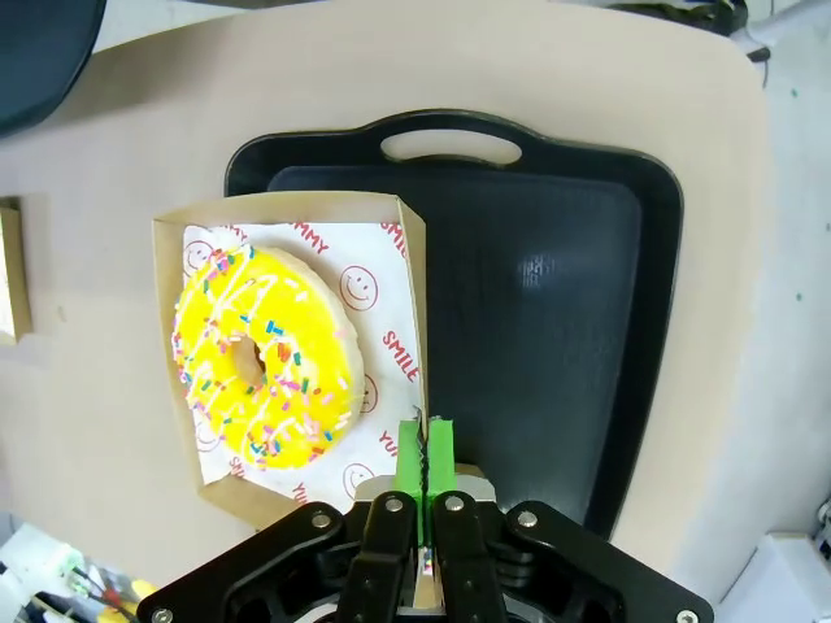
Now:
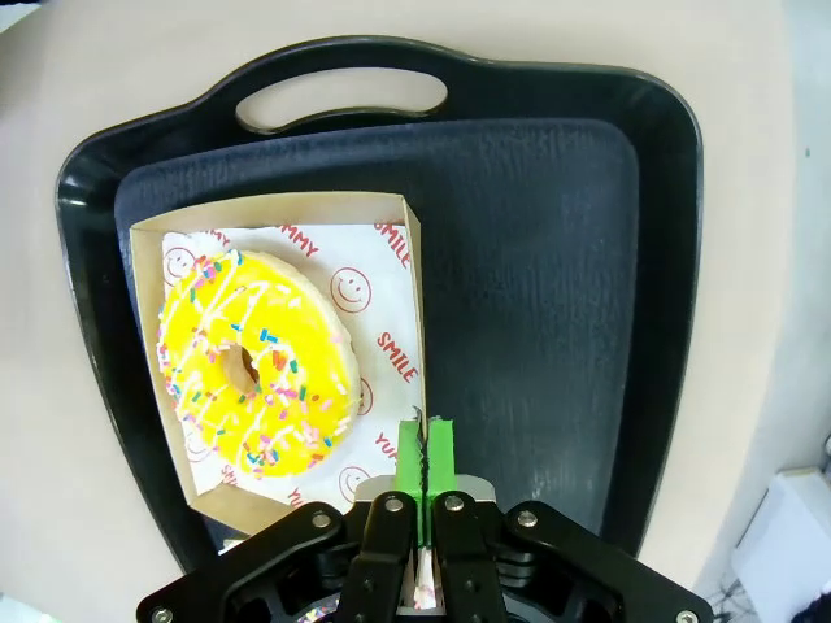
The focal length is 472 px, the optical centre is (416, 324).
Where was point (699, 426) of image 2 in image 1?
[674, 420]
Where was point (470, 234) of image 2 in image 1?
[523, 251]
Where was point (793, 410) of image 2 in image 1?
[789, 474]
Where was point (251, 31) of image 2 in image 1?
[391, 87]
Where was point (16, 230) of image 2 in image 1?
[163, 193]
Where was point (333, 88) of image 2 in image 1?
[446, 140]
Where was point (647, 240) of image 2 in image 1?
[643, 271]
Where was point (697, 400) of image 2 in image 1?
[674, 398]
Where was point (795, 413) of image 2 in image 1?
[790, 477]
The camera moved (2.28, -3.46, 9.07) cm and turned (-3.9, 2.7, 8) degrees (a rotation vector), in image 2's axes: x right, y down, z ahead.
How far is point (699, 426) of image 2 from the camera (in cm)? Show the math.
Match in image 1: (674, 420)
Lens distortion: too large to triangulate
Depth ≈ 23.2 cm
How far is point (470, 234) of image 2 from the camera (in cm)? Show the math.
Match in image 1: (523, 251)
Lens distortion: small
Without the rotation = (523, 251) rotated by (3.9, -2.7, -8) degrees = (488, 206)
Disparity in y = 206 - 234 = -28 px
Pixels from centre = 206 - 324 = -118 px
Depth = (focal length · move down - pixels from centre · move ahead) / disparity = (472 · (-3.46) - (-118) · 9.07) / (-28) = (-1633.12 - (-1070.26)) / (-28) = -562.86 / (-28) = 20.1 cm
